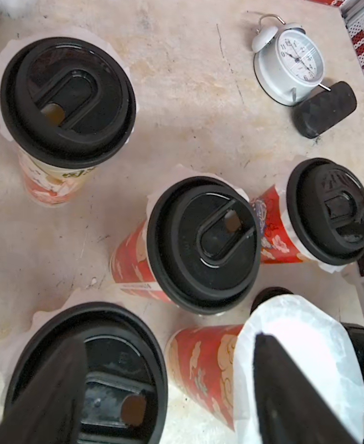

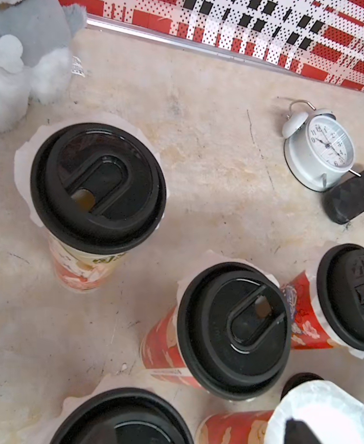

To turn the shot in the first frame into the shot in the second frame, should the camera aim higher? yes
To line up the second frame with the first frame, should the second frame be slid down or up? up
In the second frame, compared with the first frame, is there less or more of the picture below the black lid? less
